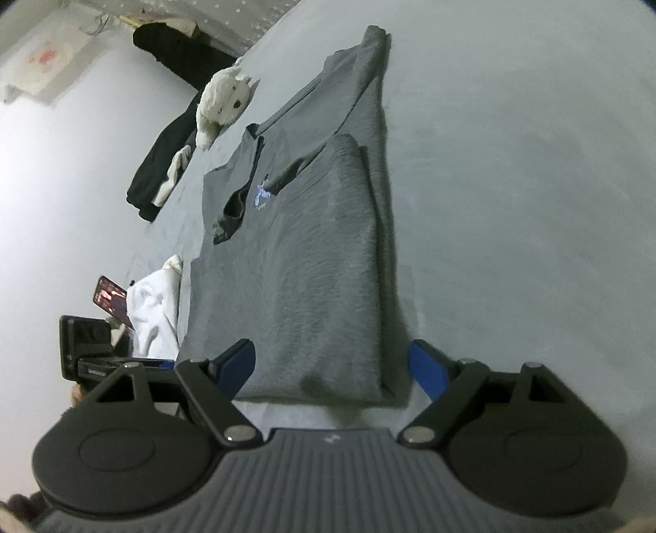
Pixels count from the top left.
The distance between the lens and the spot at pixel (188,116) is 97.5 cm.
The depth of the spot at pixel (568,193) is 10.6 cm.
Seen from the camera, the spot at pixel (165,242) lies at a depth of 70.8 cm.
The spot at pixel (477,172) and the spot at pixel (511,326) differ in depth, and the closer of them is the spot at pixel (511,326).
